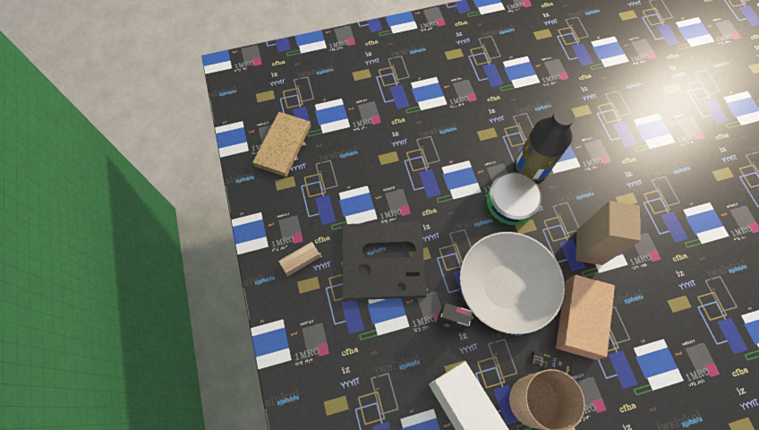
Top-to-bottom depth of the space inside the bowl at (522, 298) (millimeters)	38
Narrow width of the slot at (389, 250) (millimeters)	27
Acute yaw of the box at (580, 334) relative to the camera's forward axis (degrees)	15
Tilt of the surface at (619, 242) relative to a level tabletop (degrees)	89
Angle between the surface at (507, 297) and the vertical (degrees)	90
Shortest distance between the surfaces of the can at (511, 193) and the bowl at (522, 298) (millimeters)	29
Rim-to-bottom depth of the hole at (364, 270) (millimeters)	4
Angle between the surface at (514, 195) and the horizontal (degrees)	0
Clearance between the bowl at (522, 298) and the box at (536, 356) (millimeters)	35
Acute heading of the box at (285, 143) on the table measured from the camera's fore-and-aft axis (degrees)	19
